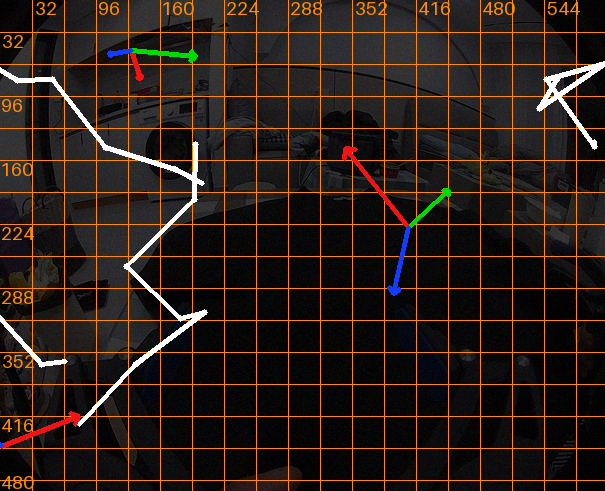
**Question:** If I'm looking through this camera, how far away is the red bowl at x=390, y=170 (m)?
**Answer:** That's 1.131m.

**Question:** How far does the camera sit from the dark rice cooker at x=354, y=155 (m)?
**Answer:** Depth: 1.098m.

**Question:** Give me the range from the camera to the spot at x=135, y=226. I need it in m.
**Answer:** Approximately 1.422m.

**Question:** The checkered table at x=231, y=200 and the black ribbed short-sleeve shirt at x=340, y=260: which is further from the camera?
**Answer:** It would be the checkered table.

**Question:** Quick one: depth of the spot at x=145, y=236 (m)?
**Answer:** 1.296m or so.

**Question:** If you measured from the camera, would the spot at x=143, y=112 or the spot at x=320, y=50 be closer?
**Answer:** That would be the spot at x=143, y=112.

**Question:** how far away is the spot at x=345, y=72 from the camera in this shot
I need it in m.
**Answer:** I'd say 2.019m.

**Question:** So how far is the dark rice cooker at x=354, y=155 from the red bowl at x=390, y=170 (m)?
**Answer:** It's about 0.217m.

